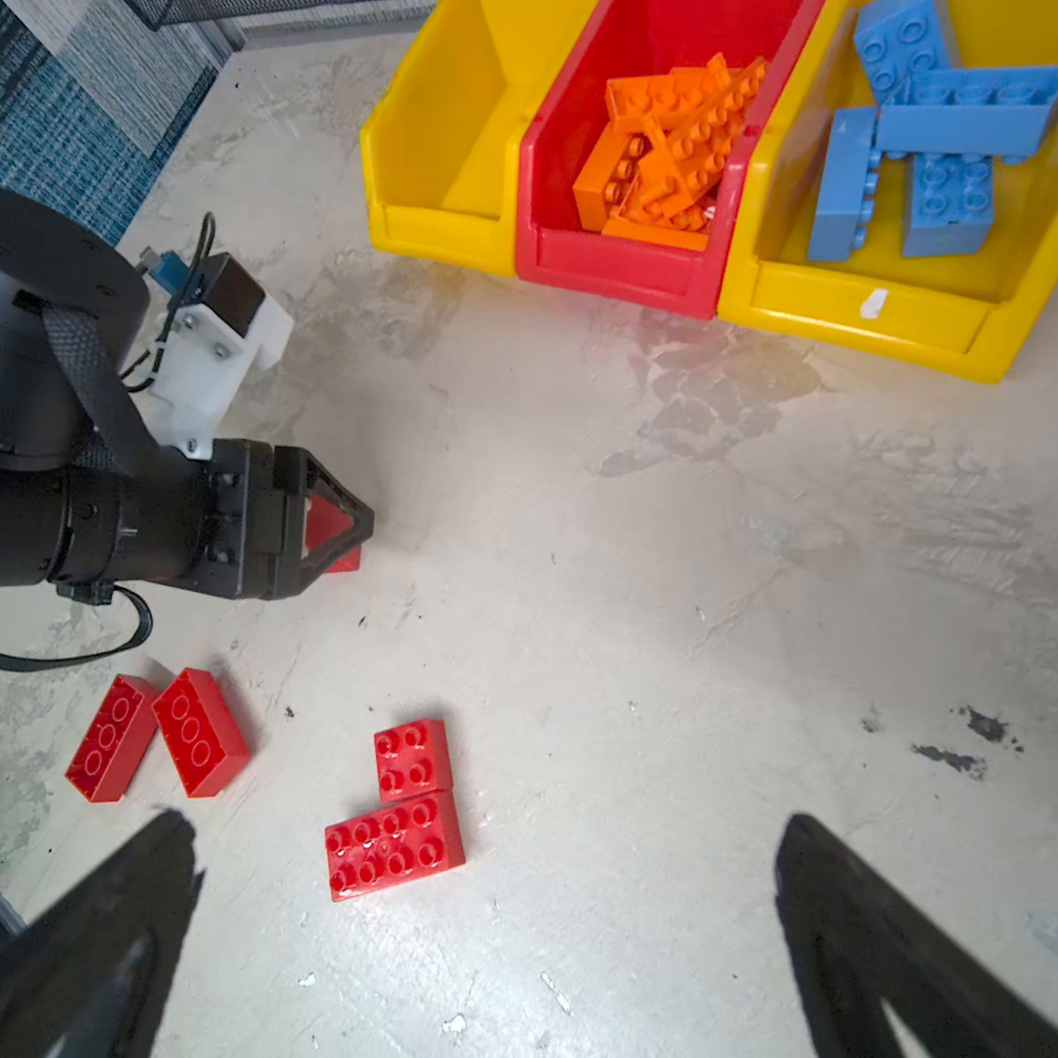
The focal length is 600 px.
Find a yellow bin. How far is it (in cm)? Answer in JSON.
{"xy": [944, 314], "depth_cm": 24.7}
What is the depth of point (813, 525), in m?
0.279
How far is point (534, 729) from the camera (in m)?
0.295
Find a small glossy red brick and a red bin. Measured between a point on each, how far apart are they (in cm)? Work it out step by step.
Small glossy red brick: at (415, 769), depth ≈ 28.9 cm
Red bin: at (638, 38), depth ≈ 35.9 cm
Gap across the image ≈ 40.5 cm
Depth gap = 35.9 - 28.9 = 7.0 cm
Distance = sqrt(gap across the image^2 + depth gap^2) = sqrt(40.5^2 + 7.0^2) = 41.1 cm
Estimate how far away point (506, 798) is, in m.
0.289
